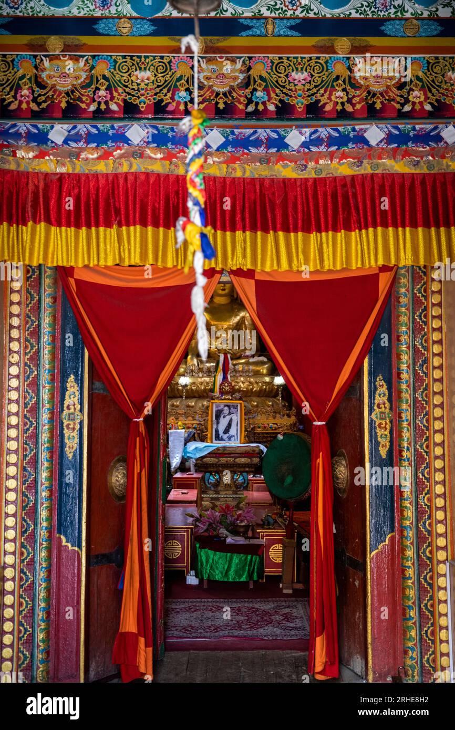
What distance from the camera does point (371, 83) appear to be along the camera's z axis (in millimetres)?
3818

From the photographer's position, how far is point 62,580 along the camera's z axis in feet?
12.4

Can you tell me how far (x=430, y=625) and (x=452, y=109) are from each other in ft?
10.6

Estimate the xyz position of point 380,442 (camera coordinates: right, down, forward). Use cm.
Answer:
(98, 50, 391)

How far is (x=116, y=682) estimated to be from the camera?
388cm

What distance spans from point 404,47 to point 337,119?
0.58 metres

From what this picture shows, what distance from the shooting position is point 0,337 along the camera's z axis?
387 cm

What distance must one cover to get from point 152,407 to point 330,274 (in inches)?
57.4

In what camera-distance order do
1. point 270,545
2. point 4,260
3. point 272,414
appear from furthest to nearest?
point 272,414
point 270,545
point 4,260

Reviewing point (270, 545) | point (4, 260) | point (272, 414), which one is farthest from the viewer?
point (272, 414)

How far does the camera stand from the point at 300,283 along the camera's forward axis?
3.92 m

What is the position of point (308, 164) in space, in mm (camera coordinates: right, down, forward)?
(510, -1266, 3857)

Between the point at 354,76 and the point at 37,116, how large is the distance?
1.99 metres

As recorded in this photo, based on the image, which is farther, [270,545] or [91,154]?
[270,545]

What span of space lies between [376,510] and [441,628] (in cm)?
83

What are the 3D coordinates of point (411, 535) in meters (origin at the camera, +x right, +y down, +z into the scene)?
(1.17, 1.09, 3.88)

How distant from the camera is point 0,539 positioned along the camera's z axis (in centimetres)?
376

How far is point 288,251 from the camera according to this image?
3811mm

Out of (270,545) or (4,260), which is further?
(270,545)

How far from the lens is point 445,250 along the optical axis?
3.74 m

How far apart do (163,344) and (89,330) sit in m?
0.47

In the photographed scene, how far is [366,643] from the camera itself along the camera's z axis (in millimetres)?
3797

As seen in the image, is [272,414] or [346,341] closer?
[346,341]
